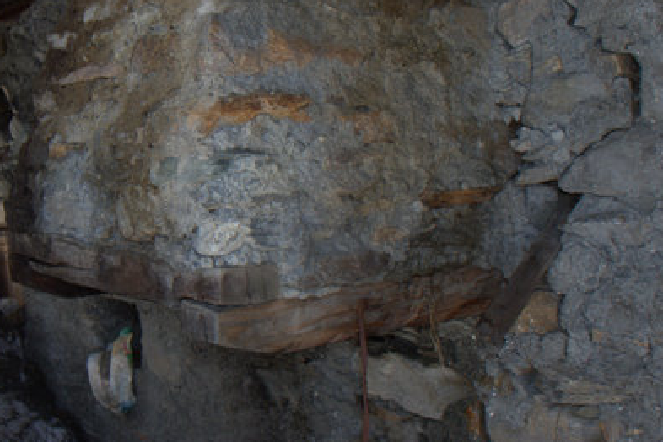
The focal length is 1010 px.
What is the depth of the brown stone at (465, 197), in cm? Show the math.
Edges: (421, 199), (498, 192)
True span ≈ 22.1 cm
Span in the image = √((498 − 421)² + (199 − 192)²) = 77 px
Depth = focal length × true span ÷ span in the image = 1010 × 22.1 ÷ 77 = 289.9 cm
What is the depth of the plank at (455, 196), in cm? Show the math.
Edges: (420, 197), (499, 190)
True span ≈ 22.5 cm
Span in the image = √((499 − 420)² + (197 − 190)²) = 79 px
Depth = focal length × true span ÷ span in the image = 1010 × 22.5 ÷ 79 = 287.7 cm
